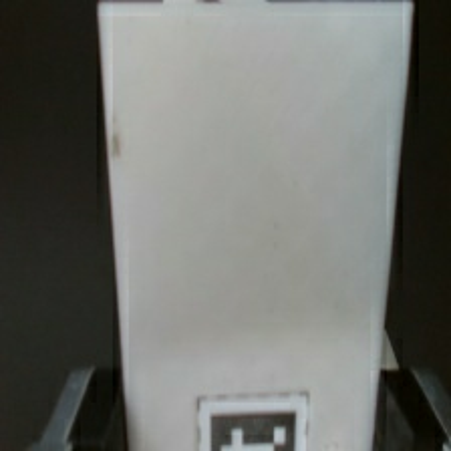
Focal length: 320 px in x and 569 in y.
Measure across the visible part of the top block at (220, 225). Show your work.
Physical size ≈ 5.4 cm
Opposite edges: (113, 225), (391, 225)
Size in pixels = 391 − 113 = 278 px
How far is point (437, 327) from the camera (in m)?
0.248
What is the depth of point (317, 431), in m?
0.074
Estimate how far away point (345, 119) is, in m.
0.061
